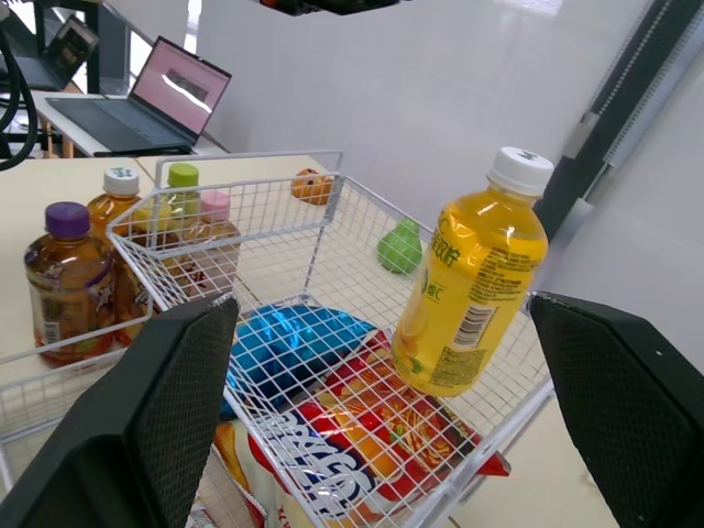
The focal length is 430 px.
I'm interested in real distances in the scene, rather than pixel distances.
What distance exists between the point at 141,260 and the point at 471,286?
208 mm

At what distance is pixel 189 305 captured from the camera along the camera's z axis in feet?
0.28

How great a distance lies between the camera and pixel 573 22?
68.0 centimetres

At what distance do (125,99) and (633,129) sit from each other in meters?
1.21

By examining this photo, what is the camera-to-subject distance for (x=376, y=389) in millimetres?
334

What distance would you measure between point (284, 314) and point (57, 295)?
17.4cm

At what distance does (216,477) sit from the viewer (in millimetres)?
330

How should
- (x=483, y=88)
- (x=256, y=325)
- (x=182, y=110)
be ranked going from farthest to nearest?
(x=182, y=110) → (x=483, y=88) → (x=256, y=325)

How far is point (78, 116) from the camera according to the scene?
102.1 centimetres

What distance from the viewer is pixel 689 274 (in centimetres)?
63.3

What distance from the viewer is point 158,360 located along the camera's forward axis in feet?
0.21

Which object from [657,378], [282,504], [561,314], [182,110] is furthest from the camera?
[182,110]

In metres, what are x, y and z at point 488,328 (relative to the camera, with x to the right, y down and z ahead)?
(0.075, 0.034, 0.240)

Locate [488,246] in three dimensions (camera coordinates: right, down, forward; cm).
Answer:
(6.8, -1.0, 21.7)

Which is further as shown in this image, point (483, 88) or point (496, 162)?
point (483, 88)

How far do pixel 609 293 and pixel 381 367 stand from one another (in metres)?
0.54

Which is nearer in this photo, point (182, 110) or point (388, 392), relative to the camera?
point (388, 392)

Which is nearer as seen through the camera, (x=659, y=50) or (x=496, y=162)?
(x=496, y=162)

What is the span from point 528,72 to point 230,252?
63.1 cm

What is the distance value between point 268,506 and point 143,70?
4.007 ft

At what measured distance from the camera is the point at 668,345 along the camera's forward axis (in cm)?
7.0

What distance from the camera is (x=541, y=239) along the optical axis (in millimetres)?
221

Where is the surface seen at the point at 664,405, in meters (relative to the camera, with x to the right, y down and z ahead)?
(0.045, 0.020, 0.062)
